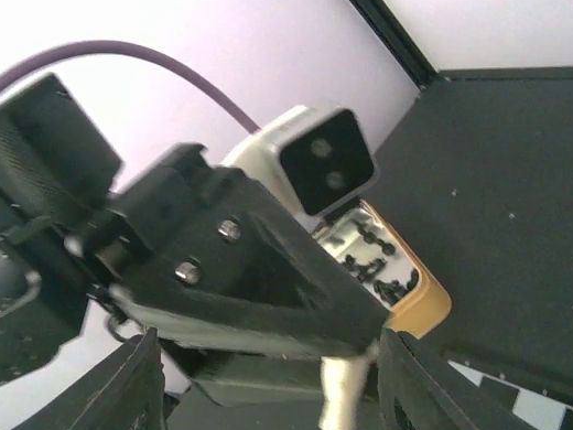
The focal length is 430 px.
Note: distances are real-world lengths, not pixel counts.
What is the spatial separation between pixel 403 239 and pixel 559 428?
26.9 centimetres

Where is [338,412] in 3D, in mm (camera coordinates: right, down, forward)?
(13, 49, 109)

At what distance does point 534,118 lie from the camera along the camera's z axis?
0.524 metres

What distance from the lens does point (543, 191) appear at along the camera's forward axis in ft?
1.502

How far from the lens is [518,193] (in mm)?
479

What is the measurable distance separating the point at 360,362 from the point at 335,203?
0.102 meters

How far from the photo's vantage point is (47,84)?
0.620 ft

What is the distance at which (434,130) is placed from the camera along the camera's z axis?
0.642 m

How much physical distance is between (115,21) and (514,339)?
60.3cm

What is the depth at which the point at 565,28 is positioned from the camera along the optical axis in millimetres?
509

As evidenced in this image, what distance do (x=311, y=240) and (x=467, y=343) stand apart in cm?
34.1

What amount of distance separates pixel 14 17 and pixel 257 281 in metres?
0.569

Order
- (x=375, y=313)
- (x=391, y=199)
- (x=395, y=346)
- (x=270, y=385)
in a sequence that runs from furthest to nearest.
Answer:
(x=391, y=199) → (x=270, y=385) → (x=375, y=313) → (x=395, y=346)

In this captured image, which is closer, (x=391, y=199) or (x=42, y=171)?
(x=42, y=171)

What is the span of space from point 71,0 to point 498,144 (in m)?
0.579

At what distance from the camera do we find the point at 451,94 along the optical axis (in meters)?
0.666

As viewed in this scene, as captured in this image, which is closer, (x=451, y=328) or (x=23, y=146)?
(x=23, y=146)

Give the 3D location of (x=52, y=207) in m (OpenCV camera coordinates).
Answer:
(-0.109, -0.003, 0.193)

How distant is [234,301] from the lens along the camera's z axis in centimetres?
13.0

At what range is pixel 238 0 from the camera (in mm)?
629

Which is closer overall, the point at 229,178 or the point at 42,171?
the point at 229,178

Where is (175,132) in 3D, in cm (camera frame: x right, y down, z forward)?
(-16.9, -12.5, 64.6)

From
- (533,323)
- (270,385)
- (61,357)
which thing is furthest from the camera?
(61,357)
